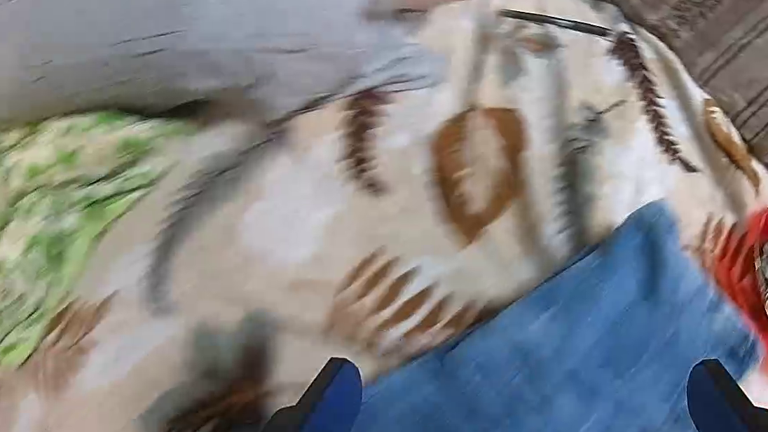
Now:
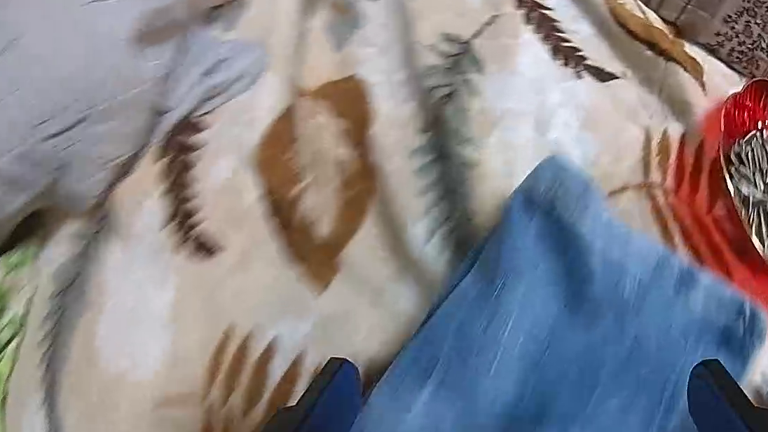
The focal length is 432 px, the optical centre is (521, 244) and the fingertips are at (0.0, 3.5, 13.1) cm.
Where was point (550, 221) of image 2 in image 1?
[647, 237]
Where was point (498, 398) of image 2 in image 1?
[584, 341]
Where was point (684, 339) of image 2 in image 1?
[704, 345]
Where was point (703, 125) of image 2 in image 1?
[749, 221]
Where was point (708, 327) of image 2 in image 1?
[721, 342]
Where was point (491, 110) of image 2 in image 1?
[608, 168]
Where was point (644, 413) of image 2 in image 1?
[668, 386]
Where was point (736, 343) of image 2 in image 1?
[738, 358]
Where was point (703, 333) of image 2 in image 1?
[718, 345]
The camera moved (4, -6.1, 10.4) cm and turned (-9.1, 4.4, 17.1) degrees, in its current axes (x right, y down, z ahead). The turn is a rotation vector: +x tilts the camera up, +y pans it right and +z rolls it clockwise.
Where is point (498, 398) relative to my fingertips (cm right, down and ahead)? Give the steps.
Same point in image 1: (584, 341)
Lens distortion: small
Without the rotation = (584, 341) rotated by (9.1, -4.4, -17.1) degrees = (565, 254)
Parallax in y = 254 - 398 = -144 px
Pixels from centre = 254 - 244 = 10 px
Depth = (focal length * move down - pixels from centre * move ahead) / parallax = (432 * (-6.1) - 10 * 10.4) / (-144) = (-2635.2 - 104) / (-144) = -2739.2 / (-144) = 19.0 cm
Right of the camera ~ -1.1 cm
Down from the camera ~ 7.1 cm
From the fingertips = (right, down, depth) - fingertips = (-1.1, 7.1, 19.0) - (0.0, 3.5, 13.1) = (-1.1, 3.6, 5.9) cm
If I closed now, would that point be between the fingertips? no
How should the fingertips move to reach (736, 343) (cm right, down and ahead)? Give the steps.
Same point in image 1: (738, 358)
Lens distortion: large, but it mostly cancels out here
Without the rotation = (738, 358) rotated by (9.1, -4.4, -17.1) degrees = (708, 225)
Parallax in y = 225 - 343 = -118 px
Pixels from centre = 225 - 244 = -19 px
Depth = (focal length * move down - pixels from centre * move ahead) / parallax = (432 * (-6.1) - (-19) * 10.4) / (-118) = (-2635.2 - (-197.6)) / (-118) = -2437.6 / (-118) = 20.7 cm
Right of the camera ~ 11.5 cm
Down from the camera ~ 5.3 cm
From the fingertips = (right, down, depth) - fingertips = (11.5, 5.3, 20.7) - (0.0, 3.5, 13.1) = (11.5, 1.8, 7.6) cm
If I closed now, would that point be between the fingertips? no
